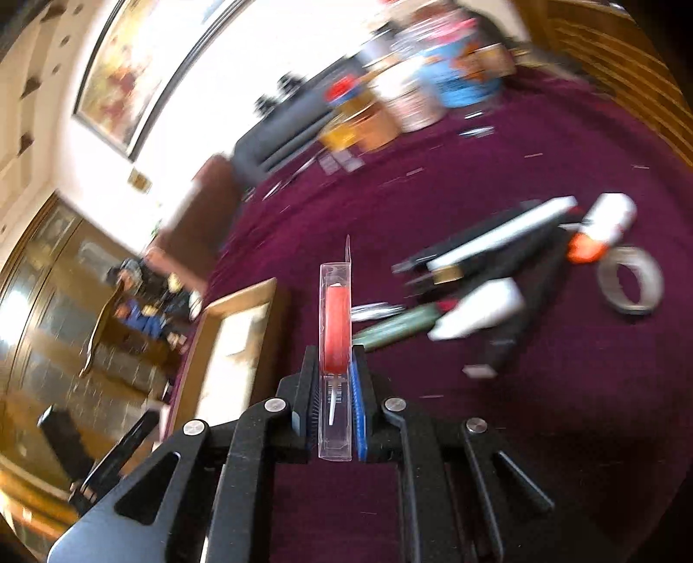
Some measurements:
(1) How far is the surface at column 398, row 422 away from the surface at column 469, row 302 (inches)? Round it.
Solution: About 5in.
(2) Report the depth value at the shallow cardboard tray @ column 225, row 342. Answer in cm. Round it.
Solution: About 42cm from the camera.
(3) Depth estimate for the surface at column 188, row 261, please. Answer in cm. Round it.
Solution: 134cm.
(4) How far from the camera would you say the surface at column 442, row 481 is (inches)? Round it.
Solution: The depth is 2in.
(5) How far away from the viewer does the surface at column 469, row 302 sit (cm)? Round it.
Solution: Roughly 18cm from the viewpoint.
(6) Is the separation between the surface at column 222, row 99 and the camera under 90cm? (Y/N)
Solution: N.
